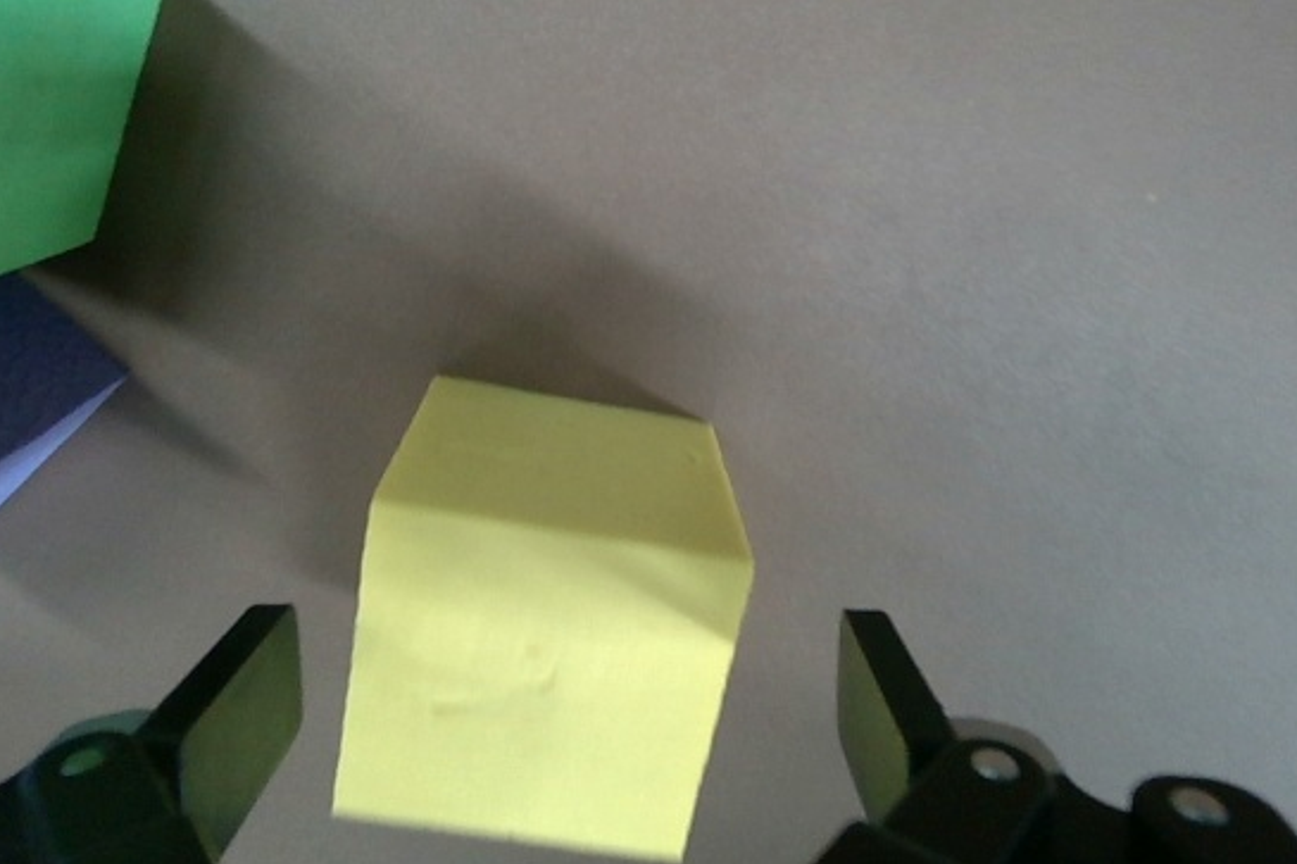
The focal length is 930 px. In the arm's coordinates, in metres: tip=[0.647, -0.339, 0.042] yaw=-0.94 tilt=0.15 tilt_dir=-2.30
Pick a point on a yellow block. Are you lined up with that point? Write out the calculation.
Yellow block: pixel (558, 574)
Spot straight below the gripper: (568, 661)
Error right in the image ≈ 0.000 m
Error up in the image ≈ 0.024 m
Image right, in the arm's axes = (cos(yaw), sin(yaw)) = (cos(-0.94), sin(-0.94)) = (0.590, -0.808)
Image up, in the arm's axes = (-sin(yaw), cos(yaw)) = (0.808, 0.590)
Move = error right · image right + error up · image up = 0.000 · (0.590, -0.808) + 0.024 · (0.808, 0.590) = (0.019, 0.014) m
New position = tip + move = (0.647, -0.339) + (0.019, 0.014) = (0.666, -0.325) m
Length of the move = √(0.019² + 0.014²) = 0.024 m
Lined up (within 0.02 m)? 0.024 ≥ 0.02, so no
